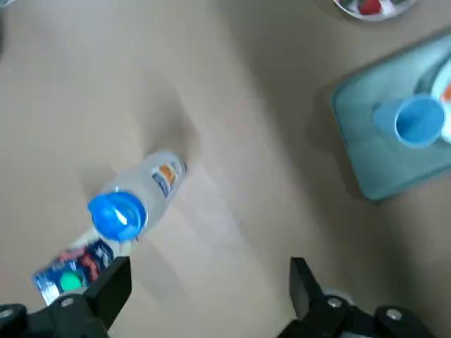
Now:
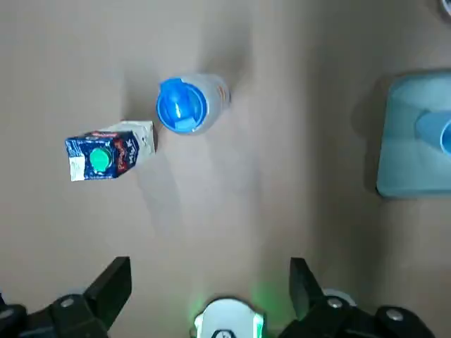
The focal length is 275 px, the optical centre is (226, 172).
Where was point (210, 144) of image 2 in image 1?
[184, 213]
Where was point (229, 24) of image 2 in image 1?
[157, 100]
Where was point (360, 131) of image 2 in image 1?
[322, 147]
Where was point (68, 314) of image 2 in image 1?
on the gripper
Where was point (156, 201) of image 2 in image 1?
[156, 284]
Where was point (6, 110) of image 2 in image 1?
out of view
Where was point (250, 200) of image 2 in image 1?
[245, 251]
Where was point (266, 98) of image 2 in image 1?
[219, 151]
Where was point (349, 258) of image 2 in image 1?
[369, 271]
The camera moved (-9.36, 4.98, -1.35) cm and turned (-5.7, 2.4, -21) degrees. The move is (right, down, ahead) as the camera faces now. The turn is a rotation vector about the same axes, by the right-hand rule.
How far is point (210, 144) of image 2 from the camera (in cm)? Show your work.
In image 1: (184, 213)
Lens distortion: small
Corrected for the turn = (184, 213) rotated by (5.7, -2.4, 21) degrees = (166, 166)
Disparity in x = 166 - 210 = -44 px
Pixels from centre = 166 - 226 = -60 px
Depth = (focal length * move right - pixels from centre * move ahead) / disparity = (275 * (-9.36) - (-60) * (-1.35)) / (-44) = (-2574 - 81) / (-44) = -2655 / (-44) = 60.3 cm
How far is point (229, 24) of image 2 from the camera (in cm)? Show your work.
In image 1: (157, 100)
Lens distortion: small
Corrected for the turn = (157, 100) rotated by (5.7, -2.4, 21) degrees = (179, 46)
Disparity in x = 179 - 229 = -50 px
Pixels from centre = 179 - 226 = -47 px
Depth = (focal length * move right - pixels from centre * move ahead) / disparity = (275 * (-9.36) - (-47) * (-1.35)) / (-50) = (-2574 - 63.45) / (-50) = -2637.45 / (-50) = 52.7 cm
